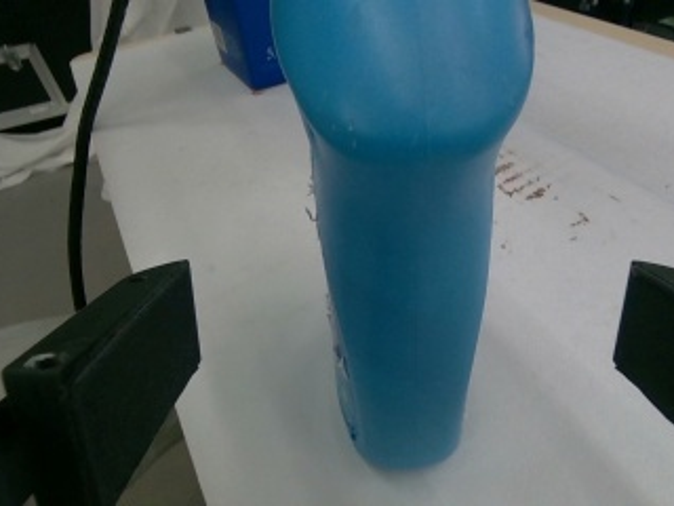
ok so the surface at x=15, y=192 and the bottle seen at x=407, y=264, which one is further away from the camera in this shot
the surface at x=15, y=192
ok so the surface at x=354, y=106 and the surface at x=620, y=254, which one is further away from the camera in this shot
the surface at x=620, y=254
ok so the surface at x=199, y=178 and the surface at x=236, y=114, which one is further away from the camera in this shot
the surface at x=236, y=114
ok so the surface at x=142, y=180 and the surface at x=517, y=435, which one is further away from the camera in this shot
the surface at x=142, y=180
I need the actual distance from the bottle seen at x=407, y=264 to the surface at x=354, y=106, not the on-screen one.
~3.7 centimeters
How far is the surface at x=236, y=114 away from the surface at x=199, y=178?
~9.5 centimeters
